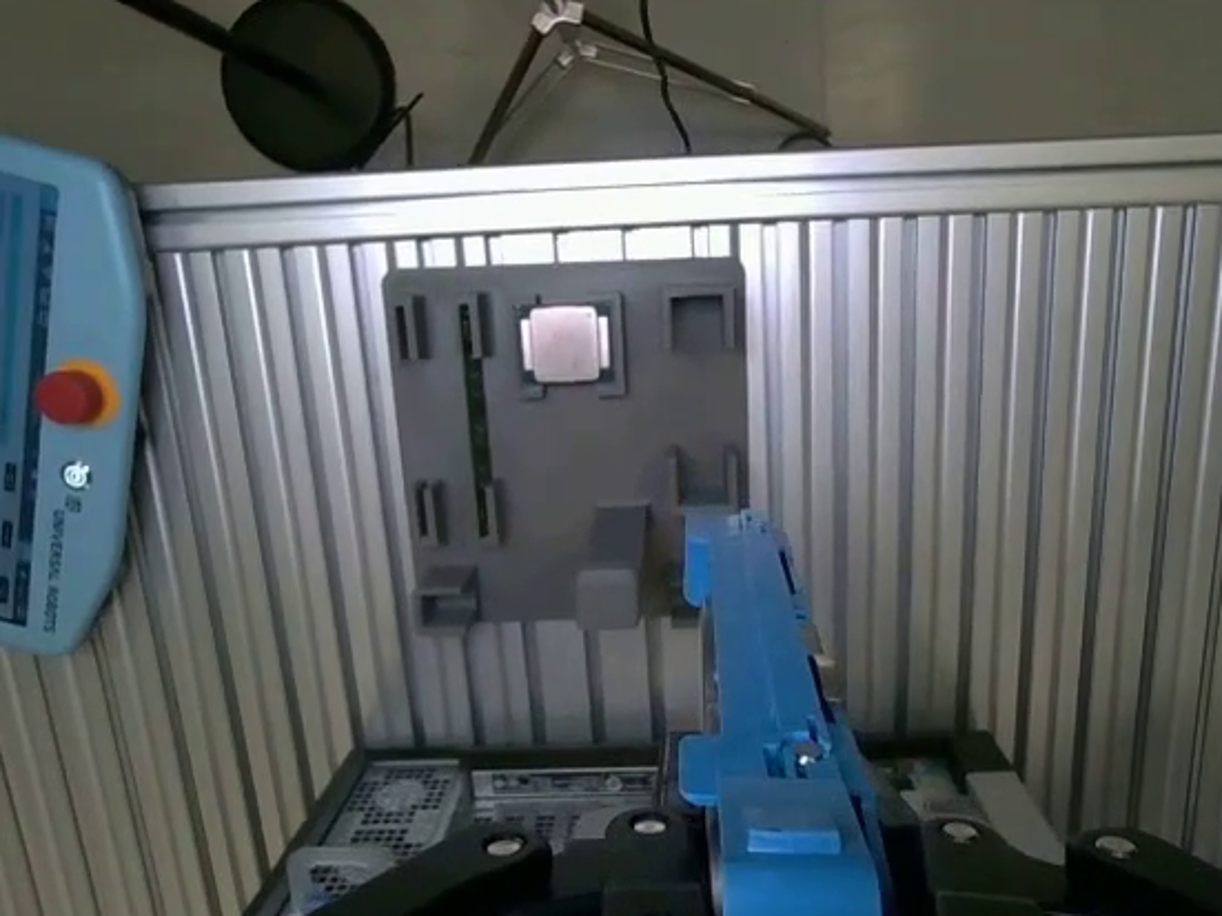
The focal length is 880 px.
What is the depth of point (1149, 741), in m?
0.582
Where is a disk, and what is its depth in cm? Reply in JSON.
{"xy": [757, 668], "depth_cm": 16.9}
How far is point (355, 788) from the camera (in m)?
0.531
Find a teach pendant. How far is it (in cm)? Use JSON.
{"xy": [27, 400], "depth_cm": 47.1}
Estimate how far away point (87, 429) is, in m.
0.474
